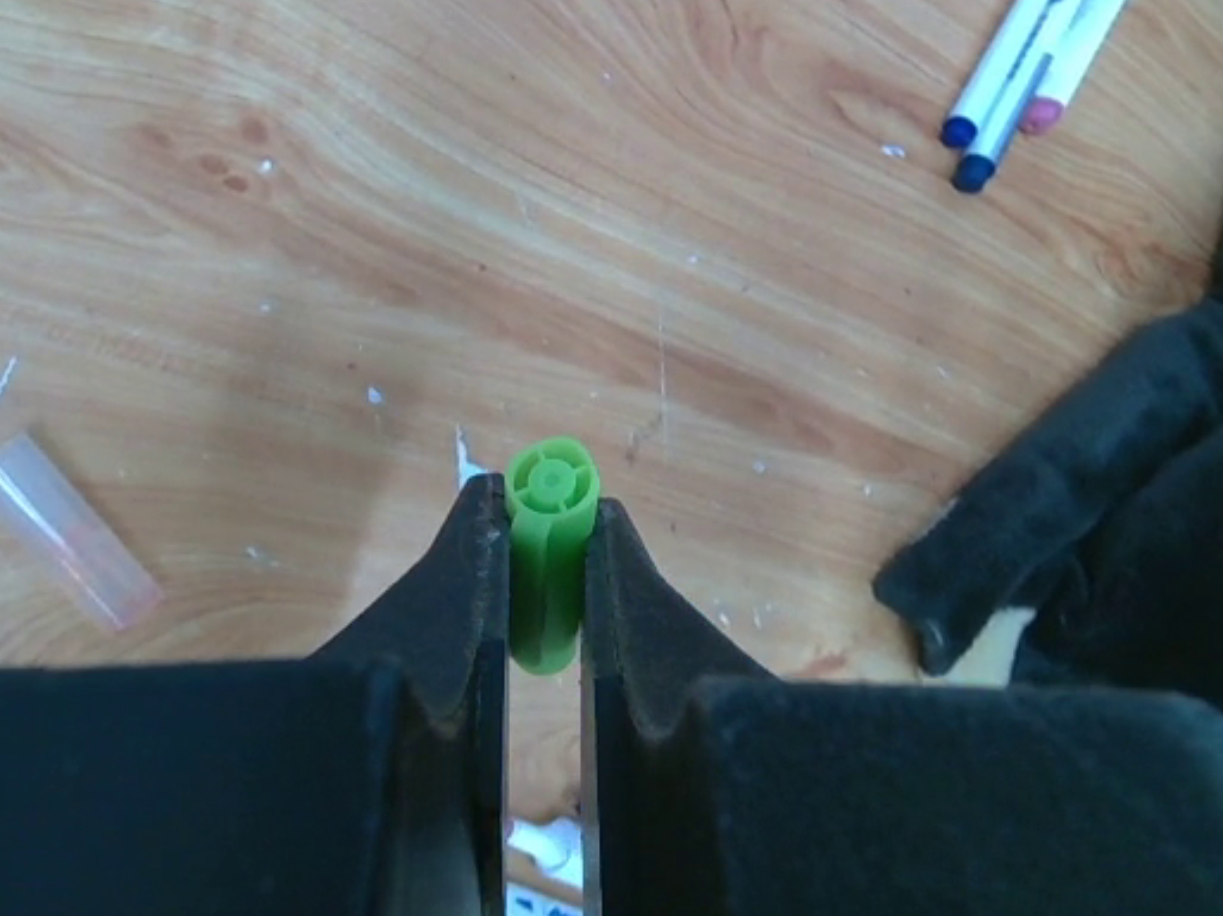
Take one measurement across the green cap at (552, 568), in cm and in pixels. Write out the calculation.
Physical size ~ 3.2 cm
Edge pixels: (552, 438), (552, 672)
Apparent size = 672 - 438 = 234 px
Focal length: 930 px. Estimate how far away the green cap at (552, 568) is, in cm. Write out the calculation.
Distance from the camera = focal length * physical size / apparent size = 930 * 3.2 / 234 = 12.7 cm
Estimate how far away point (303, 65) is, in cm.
19.1
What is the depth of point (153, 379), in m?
0.176
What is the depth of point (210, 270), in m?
0.182
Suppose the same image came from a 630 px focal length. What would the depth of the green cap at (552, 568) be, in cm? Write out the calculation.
Distance from the camera = focal length * physical size / apparent size = 630 * 3.2 / 234 = 8.6 cm
